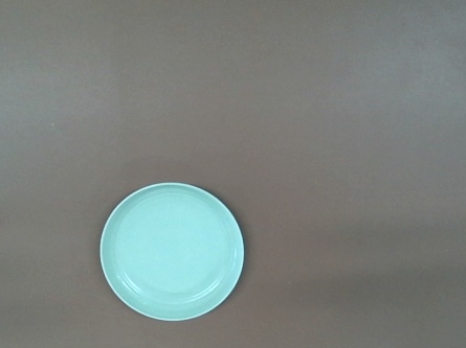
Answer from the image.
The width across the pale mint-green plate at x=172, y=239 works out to 19.8 cm.
